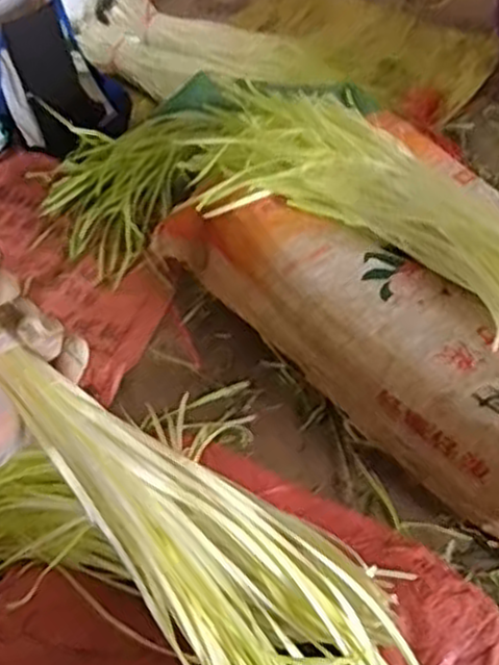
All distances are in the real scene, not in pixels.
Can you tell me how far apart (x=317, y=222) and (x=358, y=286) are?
124 mm

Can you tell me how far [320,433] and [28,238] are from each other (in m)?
0.600

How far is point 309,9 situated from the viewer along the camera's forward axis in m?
1.776

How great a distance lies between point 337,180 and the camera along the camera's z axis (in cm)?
105.9

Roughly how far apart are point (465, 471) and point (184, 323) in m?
0.481

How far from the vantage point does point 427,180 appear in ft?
3.458

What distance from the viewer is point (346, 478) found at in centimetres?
97.9

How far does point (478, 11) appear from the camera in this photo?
1.797 meters

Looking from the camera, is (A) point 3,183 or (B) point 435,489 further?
(A) point 3,183

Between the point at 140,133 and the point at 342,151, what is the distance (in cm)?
41.3

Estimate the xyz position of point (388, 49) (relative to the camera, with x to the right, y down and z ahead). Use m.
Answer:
(0.272, -0.547, 1.682)

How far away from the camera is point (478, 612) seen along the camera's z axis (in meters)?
0.731

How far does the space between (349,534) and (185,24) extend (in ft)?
3.909

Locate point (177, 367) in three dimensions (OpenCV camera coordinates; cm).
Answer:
(-10.3, 5.4, 110.9)

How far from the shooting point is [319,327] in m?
0.993

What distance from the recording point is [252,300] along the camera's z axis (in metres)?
1.112

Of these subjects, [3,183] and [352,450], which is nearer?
[352,450]

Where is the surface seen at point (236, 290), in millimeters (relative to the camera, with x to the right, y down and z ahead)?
(-19, -54, 1157)

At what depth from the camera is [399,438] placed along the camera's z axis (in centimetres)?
96.4

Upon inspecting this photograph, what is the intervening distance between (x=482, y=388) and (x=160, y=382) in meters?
0.434
